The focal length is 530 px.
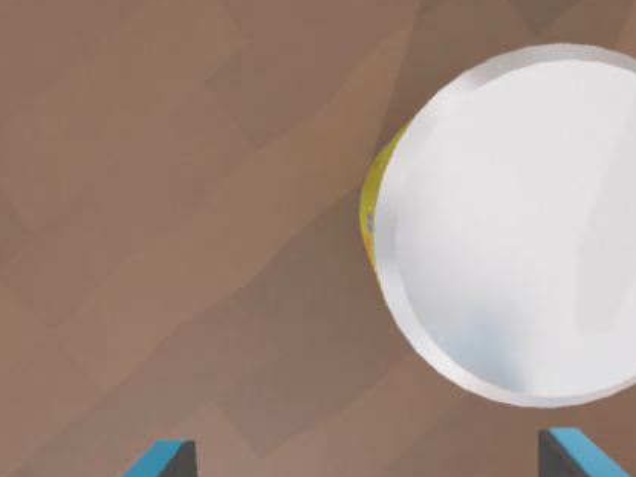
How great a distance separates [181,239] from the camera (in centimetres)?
21.6

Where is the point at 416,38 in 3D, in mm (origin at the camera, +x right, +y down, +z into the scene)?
(38, -76, 204)

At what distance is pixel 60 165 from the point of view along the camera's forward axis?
8.48 inches

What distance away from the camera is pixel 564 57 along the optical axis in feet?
0.319

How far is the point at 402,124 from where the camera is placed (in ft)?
0.679

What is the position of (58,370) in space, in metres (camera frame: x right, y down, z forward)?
(-0.105, 0.054, 0.224)

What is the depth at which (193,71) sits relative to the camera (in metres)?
0.209

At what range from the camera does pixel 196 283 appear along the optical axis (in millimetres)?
217

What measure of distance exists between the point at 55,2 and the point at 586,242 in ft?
0.673

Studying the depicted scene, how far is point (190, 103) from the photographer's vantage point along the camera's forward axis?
0.211 metres

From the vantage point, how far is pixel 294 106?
0.209 m

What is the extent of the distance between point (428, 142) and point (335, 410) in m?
0.151

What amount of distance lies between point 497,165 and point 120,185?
161mm
